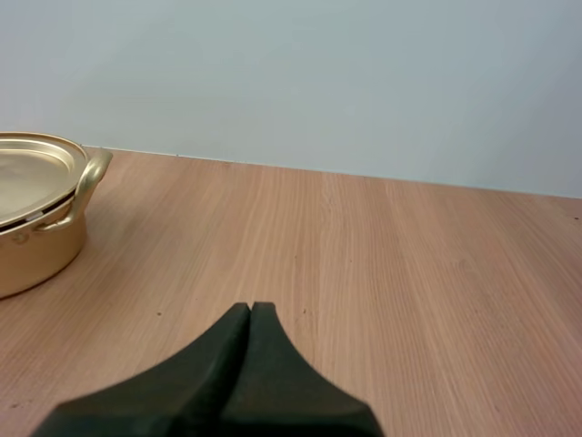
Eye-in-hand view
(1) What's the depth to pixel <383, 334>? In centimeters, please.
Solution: 26.9 centimeters
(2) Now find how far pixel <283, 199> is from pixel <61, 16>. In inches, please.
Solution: 12.8 inches
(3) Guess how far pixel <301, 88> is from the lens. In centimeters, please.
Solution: 42.1 centimeters
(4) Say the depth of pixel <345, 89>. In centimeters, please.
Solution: 41.8 centimeters
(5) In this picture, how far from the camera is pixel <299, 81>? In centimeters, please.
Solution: 41.7 centimeters
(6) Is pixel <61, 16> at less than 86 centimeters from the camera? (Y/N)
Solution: Y
